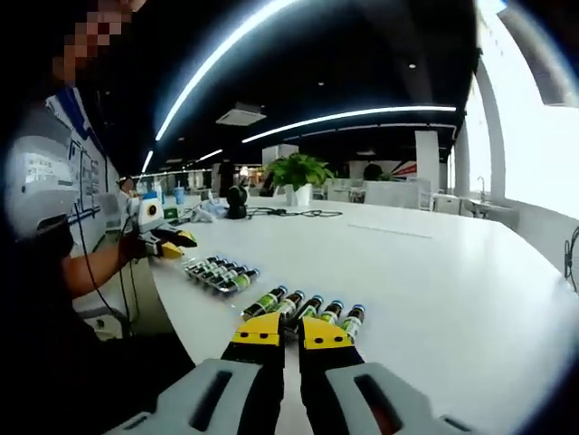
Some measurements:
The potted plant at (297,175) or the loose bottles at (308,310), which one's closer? the loose bottles
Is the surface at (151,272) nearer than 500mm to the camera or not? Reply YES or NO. YES
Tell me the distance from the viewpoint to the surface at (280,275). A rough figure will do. 304mm
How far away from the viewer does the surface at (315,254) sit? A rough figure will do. 391mm
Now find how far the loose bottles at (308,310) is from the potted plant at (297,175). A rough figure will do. 910mm
